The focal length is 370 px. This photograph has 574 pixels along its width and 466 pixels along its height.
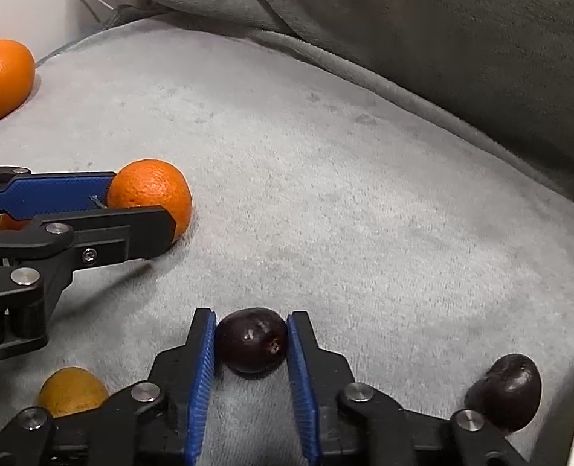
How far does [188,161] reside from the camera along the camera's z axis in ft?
0.59

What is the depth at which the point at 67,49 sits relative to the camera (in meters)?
0.28

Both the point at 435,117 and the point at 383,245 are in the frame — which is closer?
the point at 383,245

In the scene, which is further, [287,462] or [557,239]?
[557,239]

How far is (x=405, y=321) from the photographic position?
0.425ft

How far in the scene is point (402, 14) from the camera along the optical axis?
183mm

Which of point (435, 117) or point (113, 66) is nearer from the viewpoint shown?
point (435, 117)

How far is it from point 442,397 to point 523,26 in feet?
0.56

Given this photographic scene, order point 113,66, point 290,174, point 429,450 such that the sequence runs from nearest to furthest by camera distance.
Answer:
point 429,450, point 290,174, point 113,66

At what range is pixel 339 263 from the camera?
145 mm

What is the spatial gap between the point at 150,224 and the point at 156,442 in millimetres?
78

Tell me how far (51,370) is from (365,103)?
21.1 cm

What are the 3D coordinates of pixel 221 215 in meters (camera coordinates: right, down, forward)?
(-0.028, -0.007, 0.159)

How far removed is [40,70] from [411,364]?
357mm

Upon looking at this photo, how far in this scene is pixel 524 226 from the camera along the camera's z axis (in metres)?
0.16

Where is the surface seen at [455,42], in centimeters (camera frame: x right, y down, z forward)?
(9.6, -10.3, 17.1)

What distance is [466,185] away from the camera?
17.2 centimetres

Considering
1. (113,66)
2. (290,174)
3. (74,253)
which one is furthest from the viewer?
(113,66)

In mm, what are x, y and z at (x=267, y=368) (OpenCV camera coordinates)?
(-5, 44, 114)

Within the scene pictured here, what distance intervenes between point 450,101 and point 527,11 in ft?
0.27

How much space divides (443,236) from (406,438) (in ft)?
0.35

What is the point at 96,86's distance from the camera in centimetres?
22.9

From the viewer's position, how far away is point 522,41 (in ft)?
0.46
